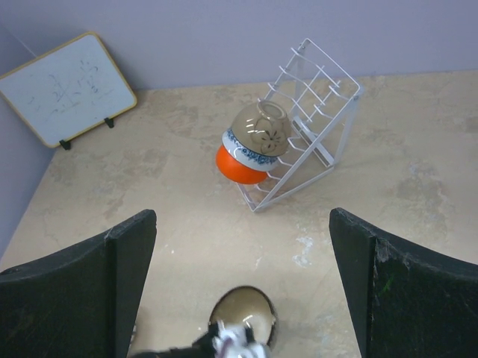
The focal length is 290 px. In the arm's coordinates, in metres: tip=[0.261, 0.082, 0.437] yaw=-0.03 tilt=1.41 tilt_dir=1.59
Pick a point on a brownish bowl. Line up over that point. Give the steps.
Brownish bowl: pixel (261, 127)
Where the gripper would land: (309, 306)
Gap right in the image: about -0.036 m
Gap up in the image: about 0.259 m
Image right, in the arm's axes = (cos(yaw), sin(yaw)) = (cos(-0.03), sin(-0.03)) = (1.000, -0.030)
Image up, in the arm's axes = (-sin(yaw), cos(yaw)) = (0.030, 1.000)
Move = gap right * image right + gap up * image up = -0.036 * (1.000, -0.030) + 0.259 * (0.030, 1.000) = (-0.028, 0.260) m
New position = tip + move = (0.261, 0.082) + (-0.028, 0.260) = (0.233, 0.342) m
Distance to move = sqrt((-0.028)^2 + 0.260^2) = 0.262 m
Lined up to begin with (within 0.02 m)? 0.262 >= 0.02, so no
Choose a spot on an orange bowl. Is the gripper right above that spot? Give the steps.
Orange bowl: pixel (240, 170)
Where the gripper would land: (309, 306)
Gap right in the image: about -0.090 m
Gap up in the image: about 0.218 m
Image right, in the arm's axes = (cos(yaw), sin(yaw)) = (cos(-0.03), sin(-0.03)) = (1.000, -0.030)
Image up, in the arm's axes = (-sin(yaw), cos(yaw)) = (0.030, 1.000)
Move = gap right * image right + gap up * image up = -0.090 * (1.000, -0.030) + 0.218 * (0.030, 1.000) = (-0.083, 0.221) m
New position = tip + move = (0.261, 0.082) + (-0.083, 0.221) = (0.178, 0.303) m
Distance to move = sqrt((-0.083)^2 + 0.221^2) = 0.236 m
Lined up (within 0.02 m)? 0.236 >= 0.02, so no
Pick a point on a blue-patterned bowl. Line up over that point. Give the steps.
Blue-patterned bowl: pixel (250, 156)
Where the gripper would land: (309, 306)
Gap right in the image: about -0.065 m
Gap up in the image: about 0.229 m
Image right, in the arm's axes = (cos(yaw), sin(yaw)) = (cos(-0.03), sin(-0.03)) = (1.000, -0.030)
Image up, in the arm's axes = (-sin(yaw), cos(yaw)) = (0.030, 1.000)
Move = gap right * image right + gap up * image up = -0.065 * (1.000, -0.030) + 0.229 * (0.030, 1.000) = (-0.058, 0.231) m
New position = tip + move = (0.261, 0.082) + (-0.058, 0.231) = (0.203, 0.313) m
Distance to move = sqrt((-0.058)^2 + 0.231^2) = 0.238 m
Lined up to begin with (within 0.02 m)? 0.238 >= 0.02, so no
